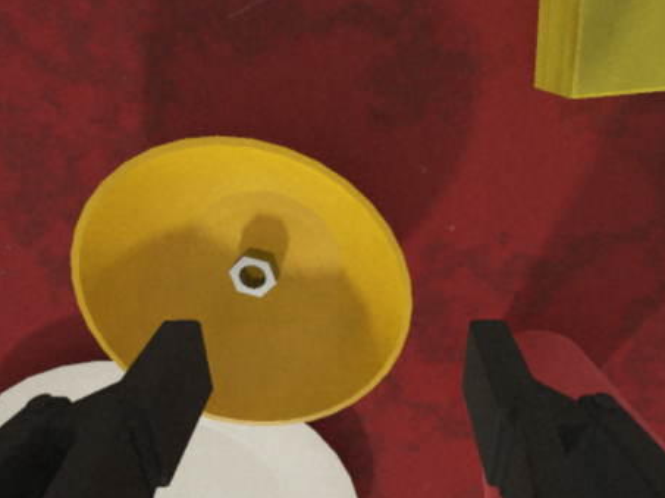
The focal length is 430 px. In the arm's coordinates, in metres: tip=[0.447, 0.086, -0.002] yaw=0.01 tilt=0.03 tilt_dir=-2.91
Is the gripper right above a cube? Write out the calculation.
Cube: pixel (627, 21)
Where the gripper would land: (352, 243)
Gap right in the picture ≈ 0.087 m
Gap up in the picture ≈ 0.089 m
Picture right, in the arm's axes = (cos(yaw), sin(yaw)) = (cos(0.01), sin(0.01)) = (1.000, 0.010)
Picture up, in the arm's axes = (-sin(yaw), cos(yaw)) = (-0.010, 1.000)
Move = gap right × picture right + gap up × picture up = 0.087 × (1.000, 0.010) + 0.089 × (-0.010, 1.000) = (0.086, 0.090) m
Goal = tip + move = (0.447, 0.086) + (0.086, 0.090) = (0.533, 0.176) m
Length of the move = √(0.086² + 0.090²) = 0.124 m
Lined up (within 0.02 m)? 0.124 ≥ 0.02, so no
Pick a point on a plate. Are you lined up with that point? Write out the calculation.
Plate: pixel (225, 497)
Where the gripper would land: (352, 243)
Gap right in the picture ≈ -0.087 m
Gap up in the picture ≈ -0.190 m
Picture right, in the arm's axes = (cos(yaw), sin(yaw)) = (cos(0.01), sin(0.01)) = (1.000, 0.010)
Picture up, in the arm's axes = (-sin(yaw), cos(yaw)) = (-0.010, 1.000)
Move = gap right × picture right + gap up × picture up = -0.087 × (1.000, 0.010) + (-0.190) × (-0.010, 1.000) = (-0.085, -0.191) m
Goal = tip + move = (0.447, 0.086) + (-0.085, -0.191) = (0.362, -0.105) m
Length of the move = √((-0.085)² + (-0.191)²) = 0.209 m
Lined up (within 0.02 m)? 0.209 ≥ 0.02, so no
